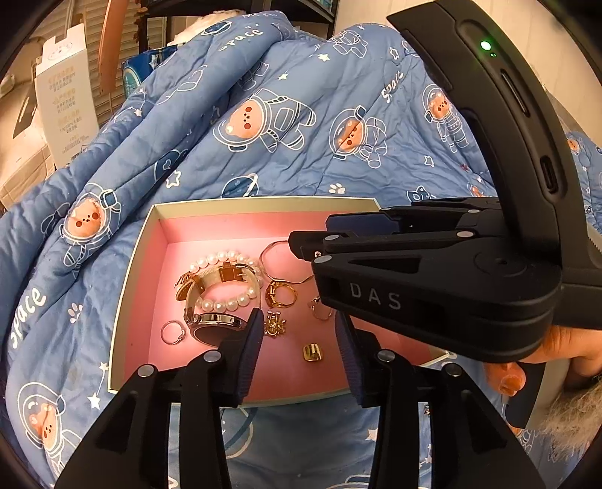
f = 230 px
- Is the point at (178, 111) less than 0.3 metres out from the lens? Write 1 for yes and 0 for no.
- 1
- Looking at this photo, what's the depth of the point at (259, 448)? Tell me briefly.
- The depth is 0.104 metres.
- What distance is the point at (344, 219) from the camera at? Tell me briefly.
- I'd estimate 0.153 metres.
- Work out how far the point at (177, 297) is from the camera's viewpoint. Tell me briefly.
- About 0.145 metres.
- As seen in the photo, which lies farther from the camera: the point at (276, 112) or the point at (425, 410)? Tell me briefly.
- The point at (276, 112).
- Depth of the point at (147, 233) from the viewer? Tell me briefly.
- I'd estimate 0.151 metres.
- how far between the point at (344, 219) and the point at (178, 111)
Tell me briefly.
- It's about 0.201 metres.
